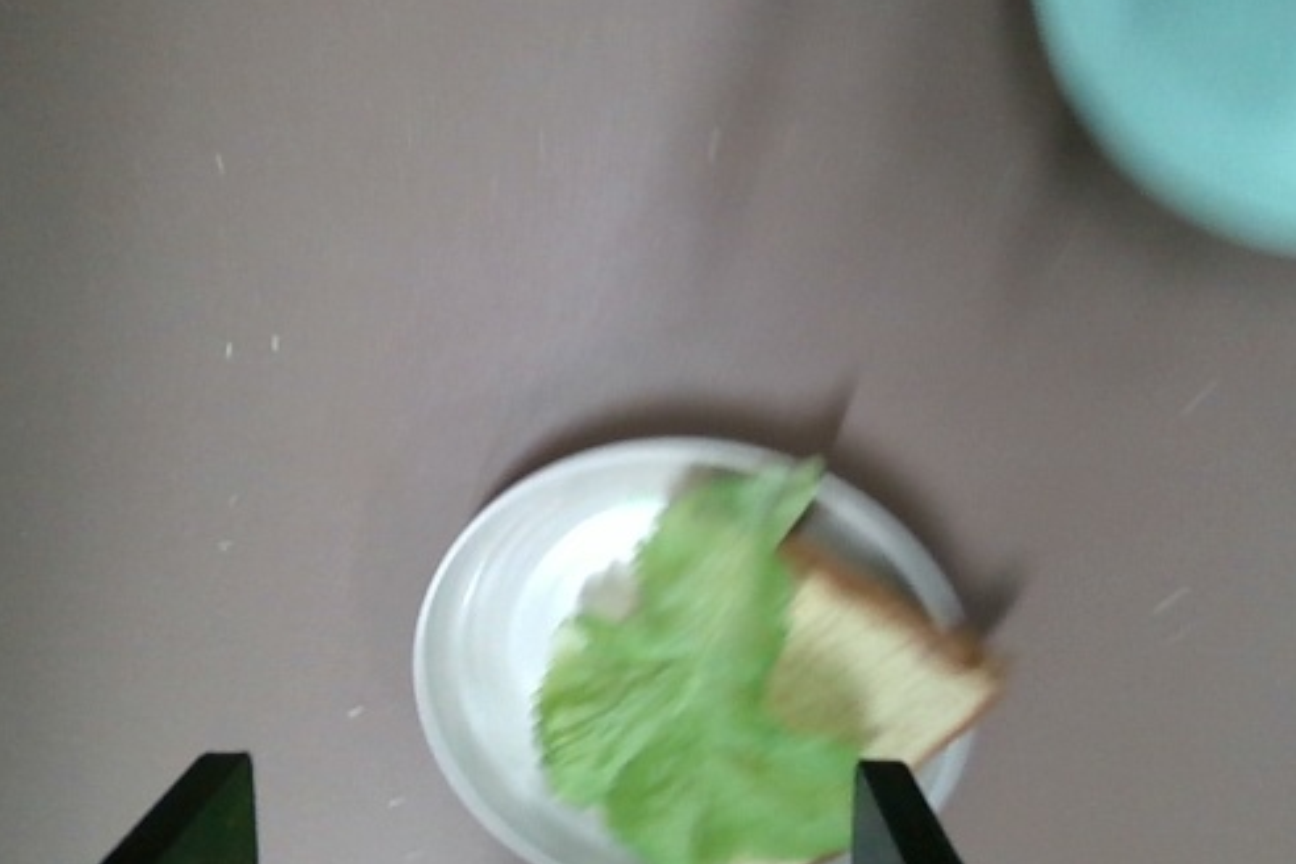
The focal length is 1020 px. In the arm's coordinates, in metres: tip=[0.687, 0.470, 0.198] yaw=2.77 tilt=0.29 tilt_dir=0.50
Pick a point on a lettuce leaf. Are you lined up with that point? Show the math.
Lettuce leaf: at (659, 733)
Where the gripper would land: (707, 390)
Offset right in the picture ≈ -0.012 m
Offset up in the picture ≈ -0.121 m
Picture right, in the arm's axes = (cos(yaw), sin(yaw)) = (cos(2.77), sin(2.77)) = (-0.932, 0.363)
Picture up, in the arm's axes = (-sin(yaw), cos(yaw)) = (-0.363, -0.932)
Move = offset right × picture right + offset up × picture up = -0.012 × (-0.932, 0.363) + (-0.121) × (-0.363, -0.932) = (0.055, 0.108) m
Target = tip + move = (0.687, 0.470) + (0.055, 0.108) = (0.742, 0.578) m
Distance to move = √(0.055² + 0.108²) = 0.121 m
Lined up (within 0.02 m)? 0.121 ≥ 0.02, so no
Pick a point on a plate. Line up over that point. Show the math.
Plate: at (507, 583)
Where the gripper would land: (707, 390)
Offset right in the picture ≈ -0.071 m
Offset up in the picture ≈ -0.074 m
Picture right, in the arm's axes = (cos(yaw), sin(yaw)) = (cos(2.77), sin(2.77)) = (-0.932, 0.363)
Picture up, in the arm's axes = (-sin(yaw), cos(yaw)) = (-0.363, -0.932)
Move = offset right × picture right + offset up × picture up = -0.071 × (-0.932, 0.363) + (-0.074) × (-0.363, -0.932) = (0.093, 0.043) m
Target = tip + move = (0.687, 0.470) + (0.093, 0.043) = (0.780, 0.513) m
Distance to move = √(0.093² + 0.043²) = 0.102 m
Lined up to begin with (within 0.02 m)? 0.102 ≥ 0.02, so no
